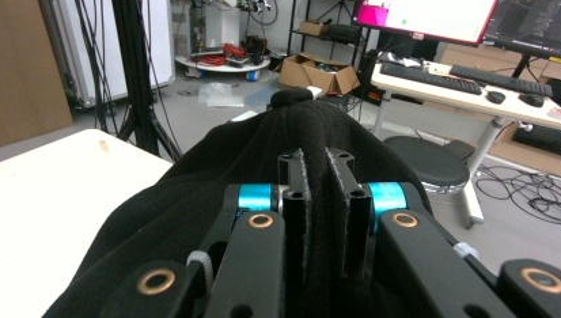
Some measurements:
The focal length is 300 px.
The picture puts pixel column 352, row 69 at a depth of two hundred sixty-eight centimetres.
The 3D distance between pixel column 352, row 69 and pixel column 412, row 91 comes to one hundred fifty-five centimetres.
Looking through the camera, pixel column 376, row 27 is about one hundred forty-nine centimetres away.
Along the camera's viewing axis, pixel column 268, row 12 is three hundred six centimetres out.
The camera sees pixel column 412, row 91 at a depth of one hundred twenty-three centimetres.
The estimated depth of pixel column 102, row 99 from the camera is one hundred nineteen centimetres.
